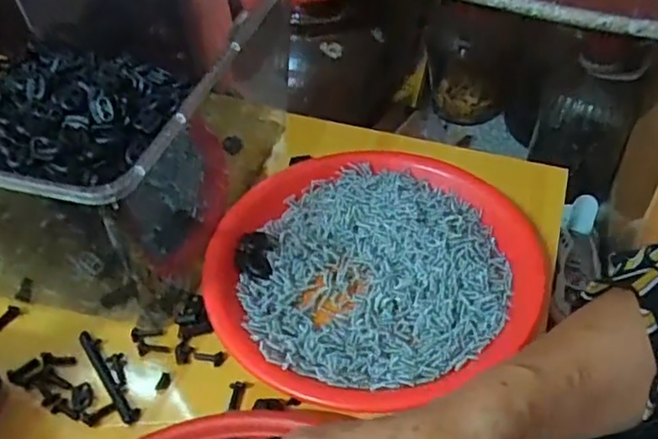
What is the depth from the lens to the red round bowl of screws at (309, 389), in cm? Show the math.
Edge pixels: (201, 282), (547, 282)
True span across the line of sight ≈ 24.1 cm
Span in the image = 547 - 201 = 346 px
Focal length ≈ 620 px
Distance = focal length · true span / span in the image = 620 · 24.1 / 346 = 43.2 cm
